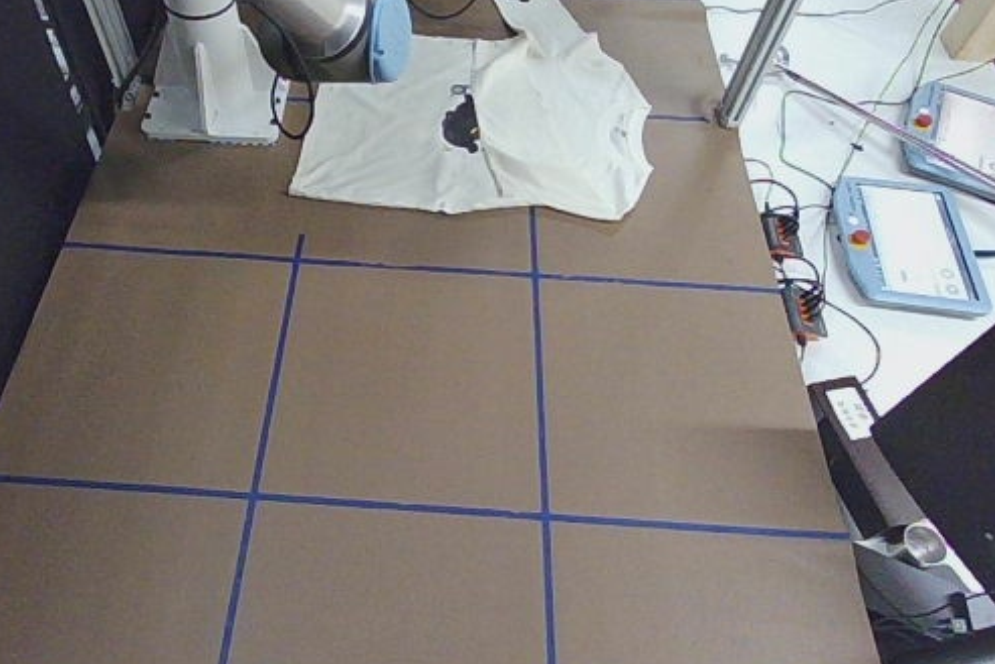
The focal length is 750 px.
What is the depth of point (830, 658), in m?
0.91
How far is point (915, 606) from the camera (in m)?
0.99
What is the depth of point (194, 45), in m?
1.31
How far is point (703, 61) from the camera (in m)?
1.56
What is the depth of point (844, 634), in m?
0.92
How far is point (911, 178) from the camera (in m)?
1.50
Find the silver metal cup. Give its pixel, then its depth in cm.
(919, 543), 106.8 cm
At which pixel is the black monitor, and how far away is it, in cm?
(965, 445), 87.5 cm
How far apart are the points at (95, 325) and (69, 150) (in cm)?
38.2
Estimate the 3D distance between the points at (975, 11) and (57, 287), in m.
2.00
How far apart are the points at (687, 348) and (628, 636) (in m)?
0.45
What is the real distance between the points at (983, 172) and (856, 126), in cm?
24.3
